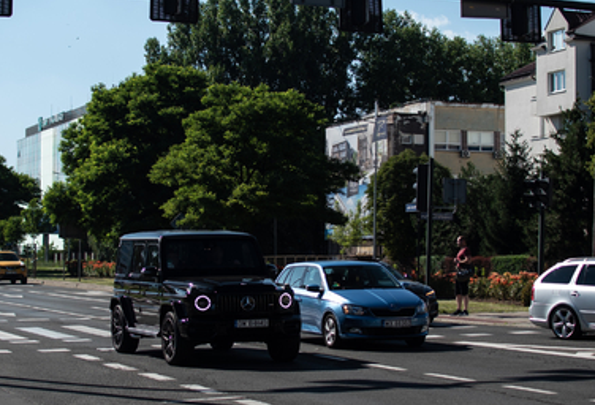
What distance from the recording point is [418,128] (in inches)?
3030

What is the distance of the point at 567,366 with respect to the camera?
14746mm

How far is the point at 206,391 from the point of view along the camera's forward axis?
11701 mm

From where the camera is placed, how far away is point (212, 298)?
1402 centimetres

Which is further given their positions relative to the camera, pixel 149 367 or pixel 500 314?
pixel 500 314

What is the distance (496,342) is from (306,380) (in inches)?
288

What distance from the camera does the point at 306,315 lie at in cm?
1835

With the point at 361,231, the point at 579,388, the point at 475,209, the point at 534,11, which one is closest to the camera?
the point at 579,388

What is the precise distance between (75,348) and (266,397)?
7.30m

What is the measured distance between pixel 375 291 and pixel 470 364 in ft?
10.2

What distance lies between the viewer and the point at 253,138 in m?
46.7

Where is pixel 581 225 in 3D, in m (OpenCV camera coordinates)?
(13.33, 1.07, 48.81)

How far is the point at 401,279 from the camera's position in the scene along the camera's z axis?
23.0 meters

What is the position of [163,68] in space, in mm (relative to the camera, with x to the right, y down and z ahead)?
(-7946, -7951, 60039)

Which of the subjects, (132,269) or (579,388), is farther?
(132,269)

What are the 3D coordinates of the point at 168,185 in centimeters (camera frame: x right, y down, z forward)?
(-688, -89, 5395)

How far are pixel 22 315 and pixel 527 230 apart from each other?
96.1ft

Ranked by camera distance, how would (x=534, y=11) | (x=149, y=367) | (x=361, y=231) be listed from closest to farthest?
(x=149, y=367)
(x=534, y=11)
(x=361, y=231)

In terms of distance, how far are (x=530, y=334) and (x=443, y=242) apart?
3558 cm

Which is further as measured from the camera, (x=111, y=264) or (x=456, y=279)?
(x=111, y=264)

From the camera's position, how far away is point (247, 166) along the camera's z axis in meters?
47.7

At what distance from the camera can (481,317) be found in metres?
25.6

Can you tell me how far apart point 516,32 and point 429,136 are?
59325 millimetres
